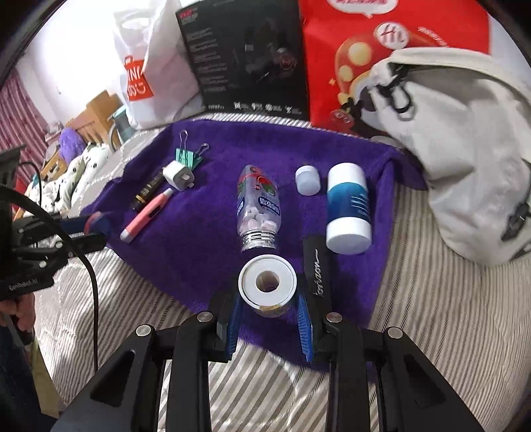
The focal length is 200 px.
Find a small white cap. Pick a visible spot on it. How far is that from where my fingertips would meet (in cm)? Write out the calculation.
Where the fingertips would meet: pixel (271, 282), depth: about 12.9 cm
Small white cap: pixel (307, 179), depth: about 18.6 cm
Ahead = object depth - fingertip depth = 18.6 - 12.9 = 5.7 cm
Right of the fingertips: about 3.5 cm
Down from the fingertips: about -8.0 cm
Distance = sqrt(ahead^2 + right^2 + down^2) = sqrt(5.7^2 + 3.5^2 + (-8.0)^2) = 10.4 cm
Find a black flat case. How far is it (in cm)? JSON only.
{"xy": [316, 266], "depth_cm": 14.9}
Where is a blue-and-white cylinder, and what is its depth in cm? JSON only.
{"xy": [348, 206], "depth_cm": 14.6}
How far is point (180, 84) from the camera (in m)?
0.289
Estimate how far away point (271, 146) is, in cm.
23.7
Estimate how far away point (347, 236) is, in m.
0.136
